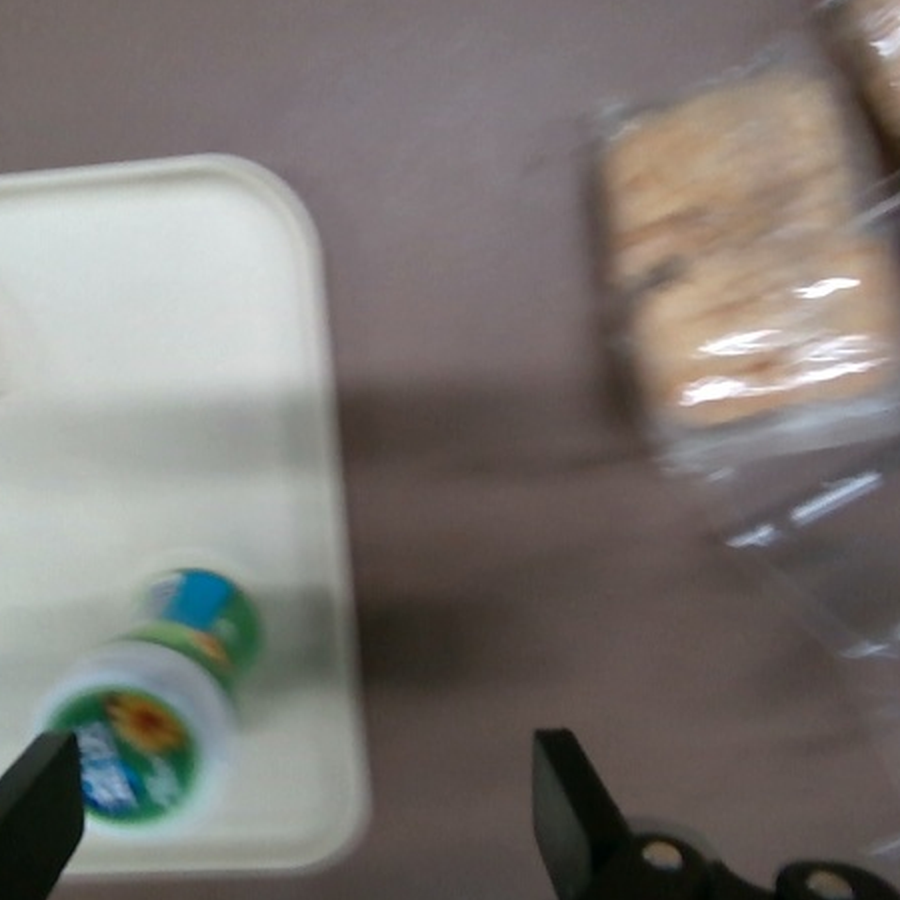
Operator: Quick one: fingertip distance to the tray at pixel (161, 431) in m? Return JSON.
Robot: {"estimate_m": 0.154}
